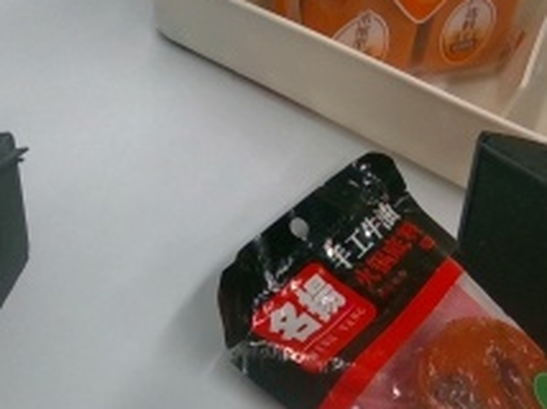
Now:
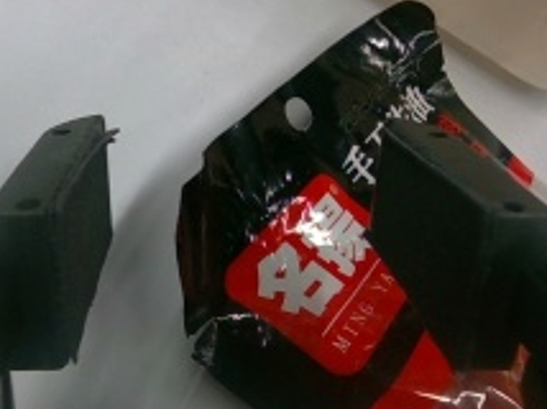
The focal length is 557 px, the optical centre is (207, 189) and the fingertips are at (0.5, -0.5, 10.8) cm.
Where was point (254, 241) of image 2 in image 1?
[268, 301]
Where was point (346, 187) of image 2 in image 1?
[329, 270]
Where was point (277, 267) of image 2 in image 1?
[281, 316]
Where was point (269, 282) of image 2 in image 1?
[276, 324]
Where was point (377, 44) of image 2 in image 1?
[355, 179]
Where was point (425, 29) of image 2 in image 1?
[388, 169]
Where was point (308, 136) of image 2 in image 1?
[304, 240]
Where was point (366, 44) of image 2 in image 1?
[348, 179]
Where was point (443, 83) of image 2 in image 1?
[406, 199]
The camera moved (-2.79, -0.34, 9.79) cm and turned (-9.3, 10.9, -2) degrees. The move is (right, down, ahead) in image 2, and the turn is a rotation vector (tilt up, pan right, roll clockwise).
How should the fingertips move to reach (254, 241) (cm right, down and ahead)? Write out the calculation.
Same point in image 1: (268, 301)
Lens distortion: small
Without the rotation = (268, 301) rotated by (9.3, -10.9, 2) degrees = (159, 209)
Parallax in x = 159 - 254 = -95 px
Pixels from centre = 159 - 207 = -48 px
Depth = (focal length × move right - pixels from centre × move ahead) / parallax = (557 × (-2.79) - (-48) × 9.79) / (-95) = (-1554.03 - (-469.92)) / (-95) = -1084.11 / (-95) = 11.4 cm
Right of the camera = (x - centre x) × depth / focal length = (254 - 207) × 11.4 / 557 = 1.0 cm
Down from the camera = (y - centre y) × depth / focal length = (241 - 189) × 11.4 / 557 = 1.1 cm
From the fingertips = (right, down, depth) - fingertips = (1.0, 1.1, 11.4) - (0.5, -0.5, 10.8) = (0.5, 1.6, 0.6) cm
Between the fingers? maybe
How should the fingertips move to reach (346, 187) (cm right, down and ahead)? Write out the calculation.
Same point in image 1: (329, 270)
Lens distortion: small
Without the rotation = (329, 270) rotated by (9.3, -10.9, 2) degrees = (219, 180)
Parallax in x = 219 - 346 = -127 px
Pixels from centre = 219 - 207 = 12 px
Depth = (focal length × move right - pixels from centre × move ahead) / parallax = (557 × (-2.79) - 12 × 9.79) / (-127) = (-1554.03 - 117.48) / (-127) = -1671.51 / (-127) = 13.2 cm
Right of the camera = (x - centre x) × depth / focal length = (346 - 207) × 13.2 / 557 = 3.3 cm
Down from the camera = (y - centre y) × depth / focal length = (187 - 189) × 13.2 / 557 = 0.0 cm
From the fingertips = (right, down, depth) - fingertips = (3.3, 0.0, 13.2) - (0.5, -0.5, 10.8) = (2.8, 0.5, 2.4) cm
Between the fingers? no
